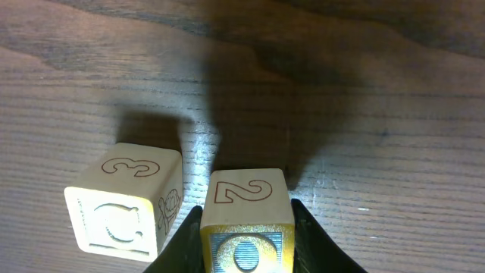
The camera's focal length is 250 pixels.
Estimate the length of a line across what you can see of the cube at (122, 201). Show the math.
Actual span ~ 4.2 cm
Opposite edges: (114, 255), (131, 144)
Apparent span = sqrt((131 - 114)**2 + (255 - 144)**2) = 112 px
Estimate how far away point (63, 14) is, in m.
0.08
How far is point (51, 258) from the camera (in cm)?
14.3
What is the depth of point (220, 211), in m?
0.08
